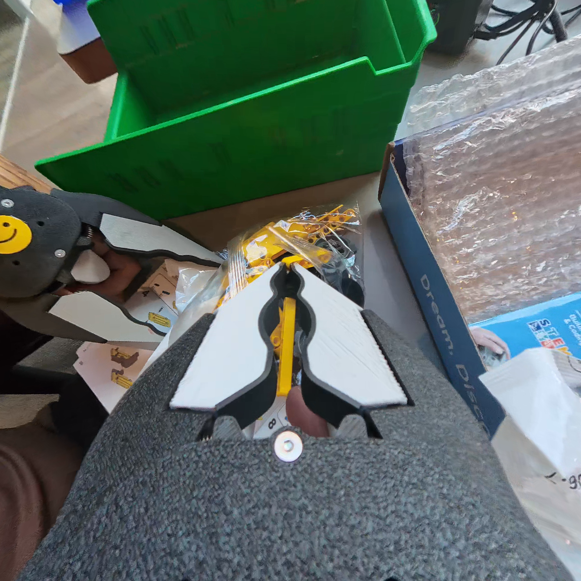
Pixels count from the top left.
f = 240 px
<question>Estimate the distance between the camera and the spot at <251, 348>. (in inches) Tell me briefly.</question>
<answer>It's about 3.2 inches away.</answer>
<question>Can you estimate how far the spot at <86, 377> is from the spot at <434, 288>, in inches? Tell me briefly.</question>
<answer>Close to 12.0 inches.</answer>
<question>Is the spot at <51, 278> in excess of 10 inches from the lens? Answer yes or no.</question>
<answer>No.</answer>
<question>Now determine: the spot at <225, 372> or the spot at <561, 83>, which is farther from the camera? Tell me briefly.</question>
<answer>The spot at <561, 83> is deeper.</answer>
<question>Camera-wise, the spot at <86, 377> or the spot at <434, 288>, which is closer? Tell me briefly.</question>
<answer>The spot at <434, 288>, by the look of it.</answer>
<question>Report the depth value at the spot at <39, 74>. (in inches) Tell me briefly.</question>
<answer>82.4 inches or so.</answer>
